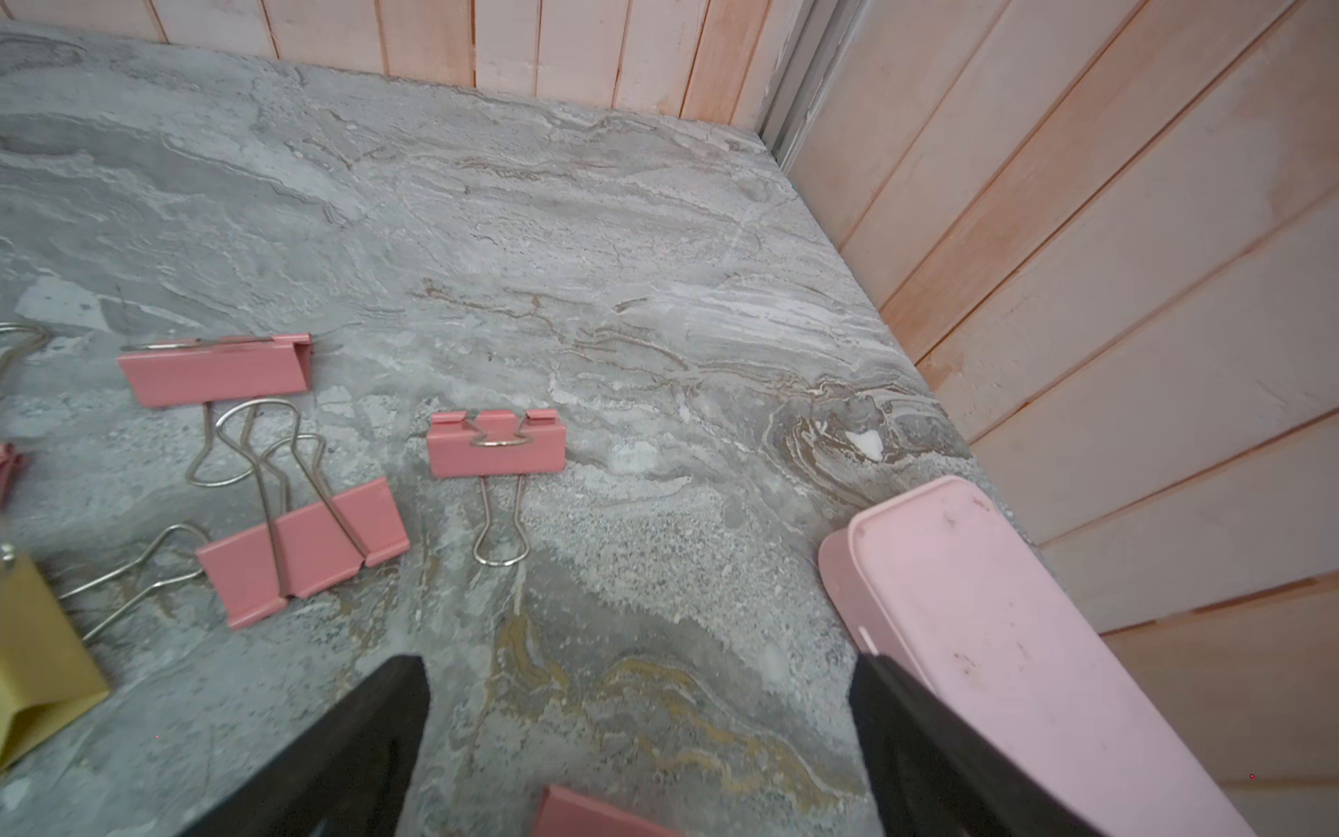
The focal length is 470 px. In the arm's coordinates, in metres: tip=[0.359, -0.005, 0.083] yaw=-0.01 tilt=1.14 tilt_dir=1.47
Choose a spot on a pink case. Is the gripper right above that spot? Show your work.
Pink case: pixel (1015, 651)
Where the gripper would land: (596, 728)
Gap right in the image ≈ 0.149 m
Gap up in the image ≈ 0.025 m
Image right, in the arm's axes = (cos(yaw), sin(yaw)) = (cos(-0.01), sin(-0.01)) = (1.000, -0.010)
Image up, in the arm's axes = (-sin(yaw), cos(yaw)) = (0.010, 1.000)
Move = gap right × image right + gap up × image up = 0.149 × (1.000, -0.010) + 0.025 × (0.010, 1.000) = (0.149, 0.024) m
Goal = tip + move = (0.359, -0.005) + (0.149, 0.024) = (0.508, 0.019) m
Length of the move = √(0.149² + 0.024²) = 0.151 m
Lined up (within 0.02 m)? 0.151 ≥ 0.02, so no
